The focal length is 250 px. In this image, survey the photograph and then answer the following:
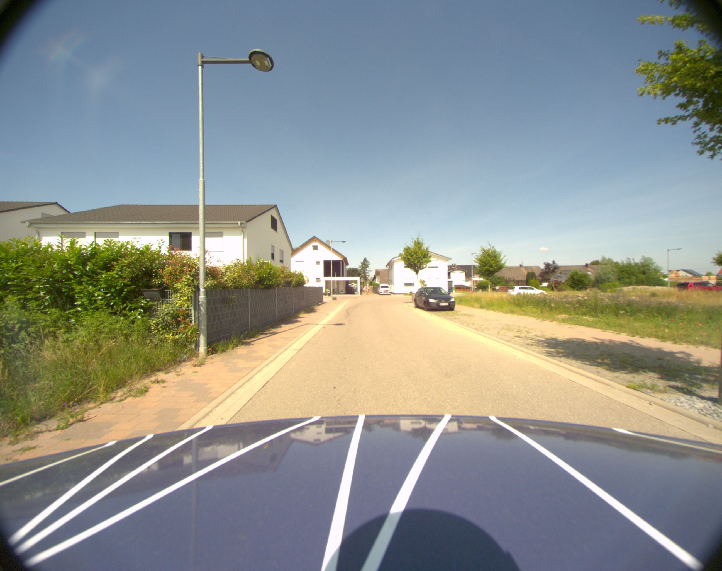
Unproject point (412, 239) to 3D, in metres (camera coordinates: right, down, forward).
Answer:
(4.24, -4.13, 21.57)

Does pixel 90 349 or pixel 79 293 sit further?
pixel 79 293

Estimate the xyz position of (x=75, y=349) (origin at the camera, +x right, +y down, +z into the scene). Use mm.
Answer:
(-4747, 1016, 4197)

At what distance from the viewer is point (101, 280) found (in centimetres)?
520

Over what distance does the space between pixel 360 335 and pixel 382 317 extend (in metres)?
5.02

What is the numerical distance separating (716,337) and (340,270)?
42.5 meters

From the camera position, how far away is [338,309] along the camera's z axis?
17.4 meters

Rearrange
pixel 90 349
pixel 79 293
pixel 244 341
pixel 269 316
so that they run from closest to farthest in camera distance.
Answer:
pixel 90 349, pixel 79 293, pixel 244 341, pixel 269 316

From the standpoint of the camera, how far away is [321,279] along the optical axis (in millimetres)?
42602

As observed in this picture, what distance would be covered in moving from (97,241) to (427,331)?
22.4 metres

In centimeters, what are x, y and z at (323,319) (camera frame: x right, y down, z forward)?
(-196, 154, 1276)

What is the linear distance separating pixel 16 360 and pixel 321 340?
19.0ft

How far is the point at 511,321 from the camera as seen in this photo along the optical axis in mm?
10763

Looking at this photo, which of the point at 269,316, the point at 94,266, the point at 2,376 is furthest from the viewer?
the point at 269,316

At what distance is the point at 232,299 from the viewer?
693 centimetres

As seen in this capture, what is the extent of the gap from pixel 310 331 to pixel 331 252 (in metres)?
34.1

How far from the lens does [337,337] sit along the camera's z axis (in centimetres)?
830

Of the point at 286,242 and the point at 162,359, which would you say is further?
the point at 286,242

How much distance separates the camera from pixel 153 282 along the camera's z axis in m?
5.49

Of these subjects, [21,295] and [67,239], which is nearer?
[21,295]

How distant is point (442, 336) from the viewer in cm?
835

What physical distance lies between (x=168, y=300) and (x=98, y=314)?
139 centimetres

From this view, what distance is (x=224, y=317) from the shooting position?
669cm
